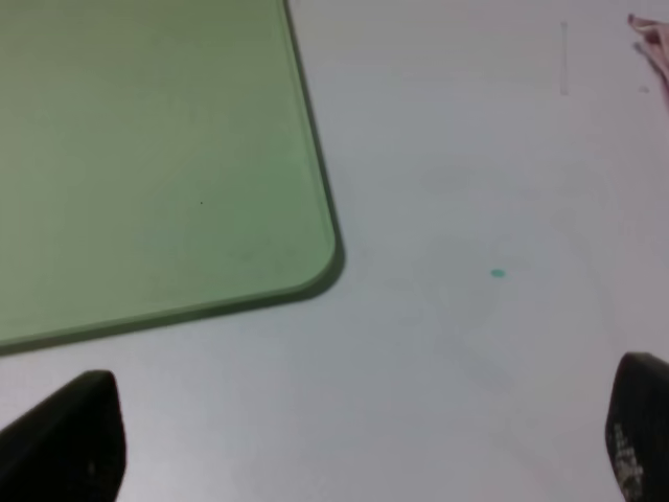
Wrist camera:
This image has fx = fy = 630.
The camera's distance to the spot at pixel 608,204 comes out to 425 mm.
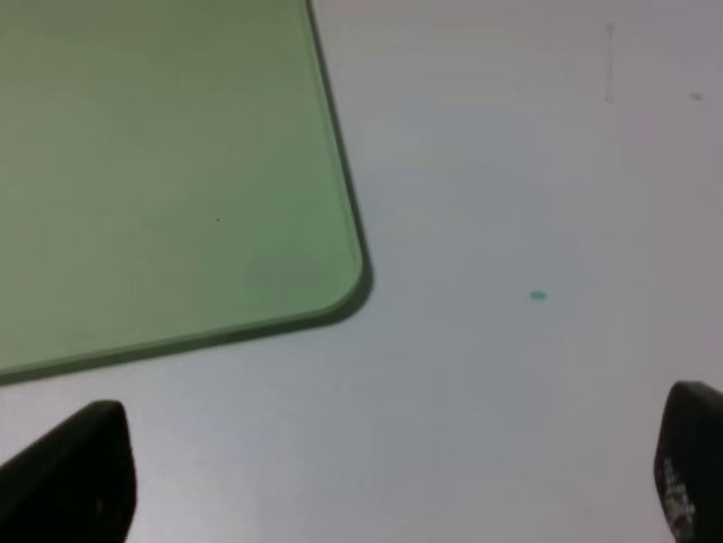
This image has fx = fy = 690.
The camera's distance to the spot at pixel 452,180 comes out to 450 mm.
